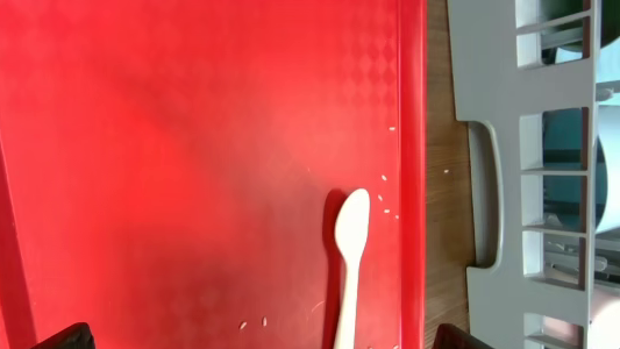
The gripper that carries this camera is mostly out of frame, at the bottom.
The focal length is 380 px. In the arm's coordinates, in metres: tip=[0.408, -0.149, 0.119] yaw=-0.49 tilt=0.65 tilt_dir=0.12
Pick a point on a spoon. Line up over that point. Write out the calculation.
Spoon: pixel (353, 221)
Going straight down, the gripper lands at: (139, 251)
Gap right in the picture ≈ 0.150 m
Gap up in the picture ≈ 0.008 m
Picture right, in the arm's axes = (cos(yaw), sin(yaw)) = (cos(-0.49), sin(-0.49)) = (0.882, -0.471)
Picture up, in the arm's axes = (-sin(yaw), cos(yaw)) = (0.471, 0.882)
Move = gap right × picture right + gap up × picture up = 0.150 × (0.882, -0.471) + 0.008 × (0.471, 0.882) = (0.136, -0.064) m
Target = tip + move = (0.408, -0.149) + (0.136, -0.064) = (0.544, -0.213) m
Length of the move = √(0.136² + (-0.064)²) = 0.150 m
Lined up already (within 0.02 m)? 0.150 ≥ 0.02, so no
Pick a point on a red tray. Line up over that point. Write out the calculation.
Red tray: pixel (171, 126)
Going straight down, the gripper lands at: (139, 251)
Gap right in the picture ≈ 0.018 m
Gap up in the picture ≈ 0.068 m
Picture right, in the arm's axes = (cos(yaw), sin(yaw)) = (cos(-0.49), sin(-0.49)) = (0.882, -0.471)
Picture up, in the arm's axes = (-sin(yaw), cos(yaw)) = (0.471, 0.882)
Move = gap right × picture right + gap up × picture up = 0.018 × (0.882, -0.471) + 0.068 × (0.471, 0.882) = (0.048, 0.051) m
Target = tip + move = (0.408, -0.149) + (0.048, 0.051) = (0.456, -0.098) m
Length of the move = √(0.048² + 0.051²) = 0.070 m
Lined up already (within 0.02 m)? 0.070 ≥ 0.02, so no
